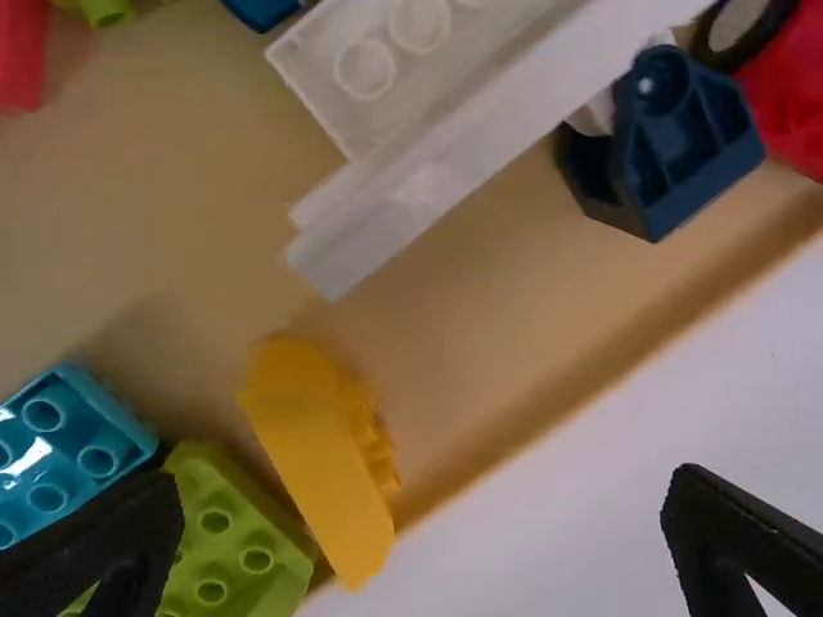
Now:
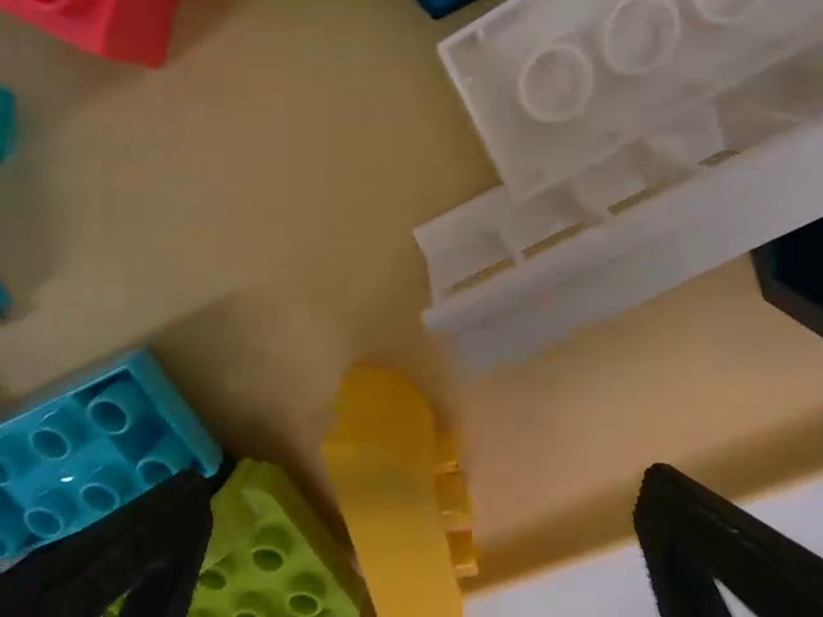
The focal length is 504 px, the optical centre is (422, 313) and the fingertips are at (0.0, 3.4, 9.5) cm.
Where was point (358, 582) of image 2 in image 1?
[310, 542]
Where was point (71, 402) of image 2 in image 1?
[7, 414]
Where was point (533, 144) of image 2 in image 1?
[361, 120]
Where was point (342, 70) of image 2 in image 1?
[194, 87]
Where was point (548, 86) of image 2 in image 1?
[361, 73]
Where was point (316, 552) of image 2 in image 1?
[263, 513]
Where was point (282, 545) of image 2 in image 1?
[226, 507]
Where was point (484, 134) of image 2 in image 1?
[320, 118]
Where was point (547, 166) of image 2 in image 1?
[376, 135]
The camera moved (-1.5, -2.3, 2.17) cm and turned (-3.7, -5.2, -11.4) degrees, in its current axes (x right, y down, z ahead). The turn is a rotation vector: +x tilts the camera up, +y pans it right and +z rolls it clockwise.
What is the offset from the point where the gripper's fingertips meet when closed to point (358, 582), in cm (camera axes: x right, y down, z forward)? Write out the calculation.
In image 1: (310, 542)
Lens distortion: small
Corrected for the turn = (310, 542) rotated by (3.7, 5.2, 11.4) degrees = (321, 479)
Shift in y = 479 - 582 = -103 px
Pixels from centre = 479 - 313 = 166 px
Depth = (focal length * move down - pixels from centre * move ahead) / shift = (504 * (-2.3) - 166 * 2.17) / (-103) = (-1159.2 - 360.22) / (-103) = -1519.42 / (-103) = 14.8 cm
Right of the camera = (x - centre x) * depth / focal length = (358 - 422) * 14.8 / 504 = -1.9 cm
Down from the camera = (y - centre y) * depth / focal length = (582 - 313) * 14.8 / 504 = 7.9 cm
From the fingertips = (right, down, depth) - fingertips = (-1.9, 7.9, 14.8) - (0.0, 3.4, 9.5) = (-1.9, 4.5, 5.3) cm
Between the fingers? no
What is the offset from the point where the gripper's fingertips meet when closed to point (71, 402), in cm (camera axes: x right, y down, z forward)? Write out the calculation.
In image 1: (7, 414)
Lens distortion: small
Corrected for the turn = (7, 414) rotated by (3.7, 5.2, 11.4) degrees = (73, 302)
Shift in y = 302 - 402 = -100 px
Pixels from centre = 302 - 313 = -11 px
Depth = (focal length * move down - pixels from centre * move ahead) / shift = (504 * (-2.3) - (-11) * 2.17) / (-100) = (-1159.2 - (-23.87)) / (-100) = -1135.33 / (-100) = 11.4 cm
Right of the camera ≈ -8.1 cm
Down from the camera ≈ 2.1 cm
From the fingertips = (right, down, depth) - fingertips = (-8.1, 2.1, 11.4) - (0.0, 3.4, 9.5) = (-8.1, -1.3, 1.9) cm
Between the fingers? no
